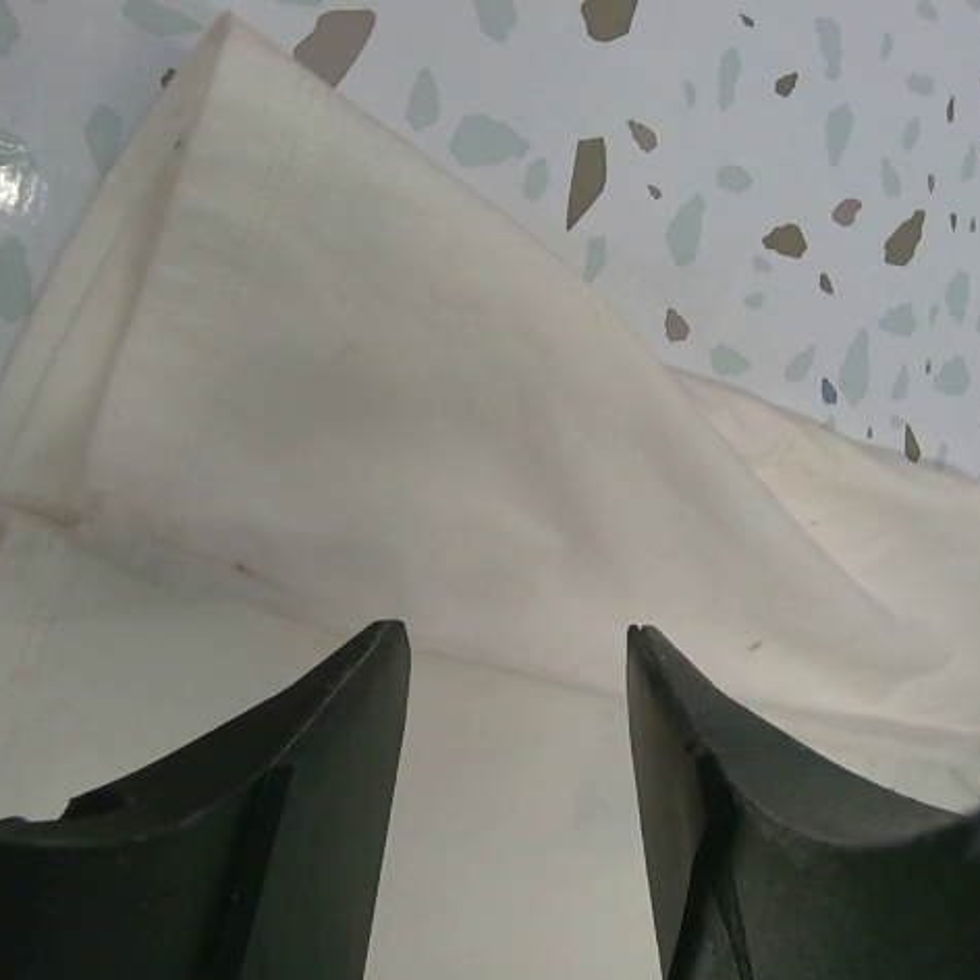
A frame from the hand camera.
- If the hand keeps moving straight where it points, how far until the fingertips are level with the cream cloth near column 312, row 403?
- 2.9 inches
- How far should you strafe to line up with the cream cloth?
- left by 2.1 inches
